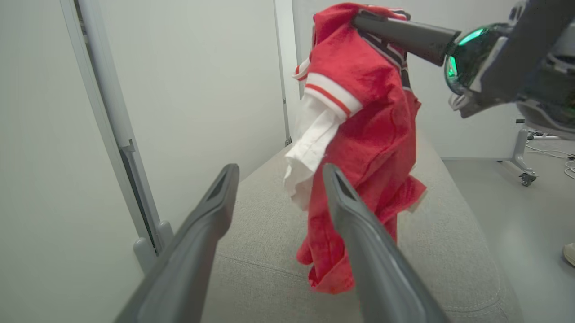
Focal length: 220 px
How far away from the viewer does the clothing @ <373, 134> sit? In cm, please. 16.1 centimetres
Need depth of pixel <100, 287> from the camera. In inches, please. 19.8 inches
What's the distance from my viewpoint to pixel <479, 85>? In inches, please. 5.3 inches
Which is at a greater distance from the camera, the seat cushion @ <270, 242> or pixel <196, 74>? Pixel <196, 74>
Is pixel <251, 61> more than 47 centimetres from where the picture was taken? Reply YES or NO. YES
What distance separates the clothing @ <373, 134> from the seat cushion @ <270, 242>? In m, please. 0.279 metres
